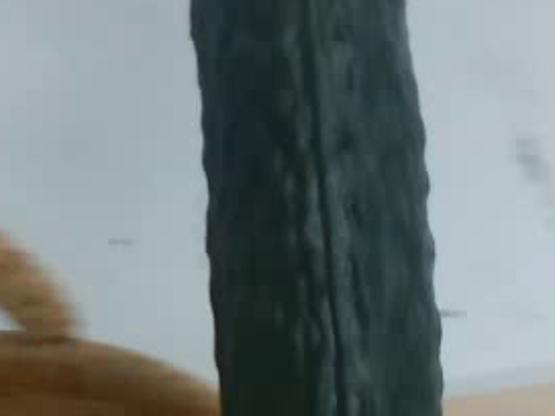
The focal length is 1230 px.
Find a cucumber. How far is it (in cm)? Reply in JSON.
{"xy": [317, 290], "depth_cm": 14.7}
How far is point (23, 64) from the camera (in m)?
0.477
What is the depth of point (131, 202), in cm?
44.1
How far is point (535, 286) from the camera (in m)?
0.393
